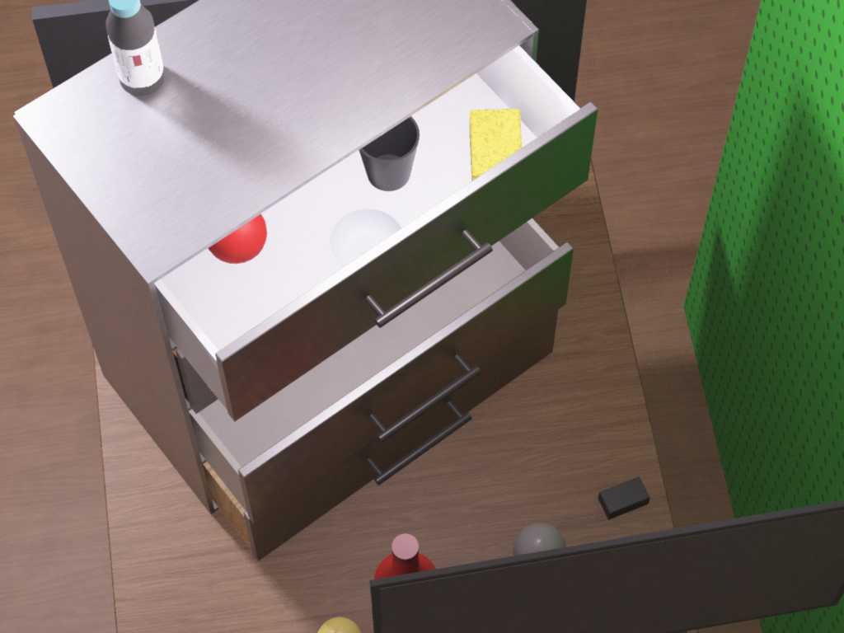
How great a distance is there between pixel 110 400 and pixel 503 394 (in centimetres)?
52.2

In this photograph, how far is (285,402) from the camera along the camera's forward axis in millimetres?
2393

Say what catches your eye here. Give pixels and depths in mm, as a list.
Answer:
- sponge (493,138): 2152 mm
- bottle (134,47): 1967 mm

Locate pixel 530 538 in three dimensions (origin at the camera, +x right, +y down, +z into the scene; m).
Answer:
(0.135, 0.277, 2.419)

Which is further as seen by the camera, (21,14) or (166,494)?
(21,14)

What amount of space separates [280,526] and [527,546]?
0.308m

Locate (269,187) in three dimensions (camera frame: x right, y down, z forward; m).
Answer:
(-0.157, -0.132, 1.993)

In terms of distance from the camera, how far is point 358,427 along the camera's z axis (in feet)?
7.572

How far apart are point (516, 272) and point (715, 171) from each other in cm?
106.9

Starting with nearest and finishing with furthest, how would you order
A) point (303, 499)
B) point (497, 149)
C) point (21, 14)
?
point (497, 149) < point (303, 499) < point (21, 14)

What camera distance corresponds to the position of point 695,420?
10.581 ft

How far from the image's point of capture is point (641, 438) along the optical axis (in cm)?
255.0

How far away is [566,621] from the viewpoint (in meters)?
2.224

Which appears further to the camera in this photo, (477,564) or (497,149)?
(497,149)

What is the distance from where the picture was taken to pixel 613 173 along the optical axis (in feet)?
11.302

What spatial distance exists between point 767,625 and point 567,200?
781mm

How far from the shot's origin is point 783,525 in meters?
2.059

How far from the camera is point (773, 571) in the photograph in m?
2.194
